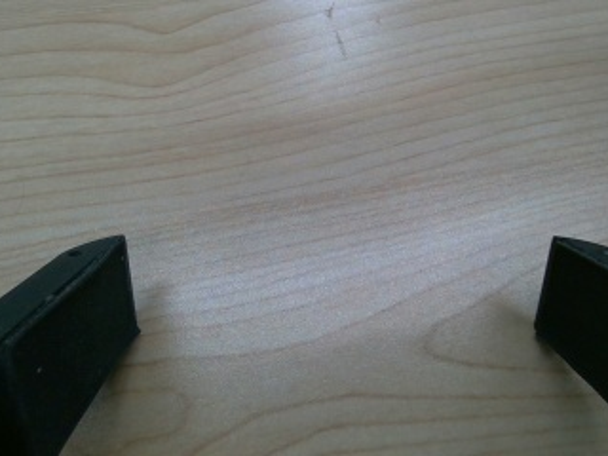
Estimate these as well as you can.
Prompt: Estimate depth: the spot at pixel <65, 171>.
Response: The range from the camera to the spot at pixel <65, 171> is 11.3 cm.

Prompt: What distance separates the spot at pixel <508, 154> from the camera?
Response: Measured from the camera, the spot at pixel <508, 154> is 11.8 cm away.

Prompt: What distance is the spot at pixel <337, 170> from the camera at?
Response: Measured from the camera, the spot at pixel <337, 170> is 11.5 cm away.

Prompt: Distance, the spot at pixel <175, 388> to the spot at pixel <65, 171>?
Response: Measured point to point, the spot at pixel <175, 388> and the spot at pixel <65, 171> are 6.8 cm apart.

